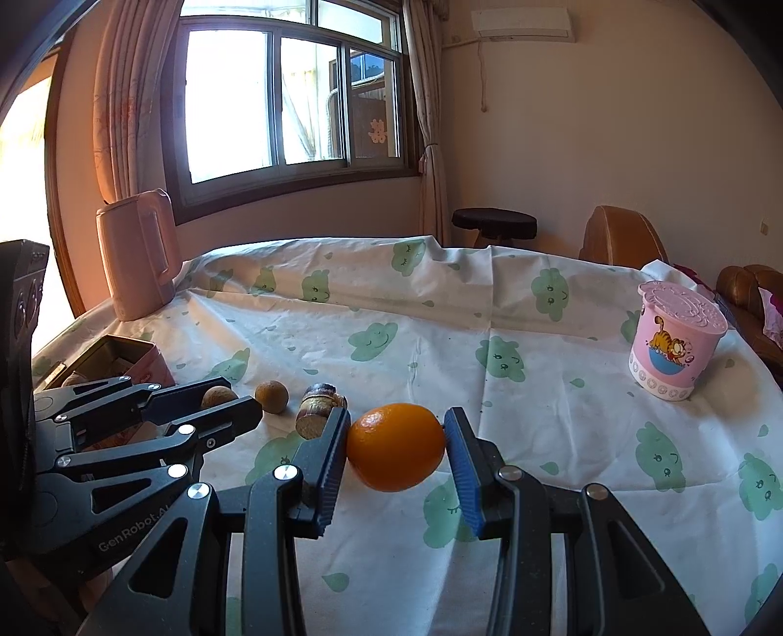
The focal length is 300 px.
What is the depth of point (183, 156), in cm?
83.5
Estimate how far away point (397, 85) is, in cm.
164.4
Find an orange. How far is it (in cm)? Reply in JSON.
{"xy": [395, 442], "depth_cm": 10.1}
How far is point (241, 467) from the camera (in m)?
0.168
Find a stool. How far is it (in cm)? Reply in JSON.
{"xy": [498, 226], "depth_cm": 174.1}
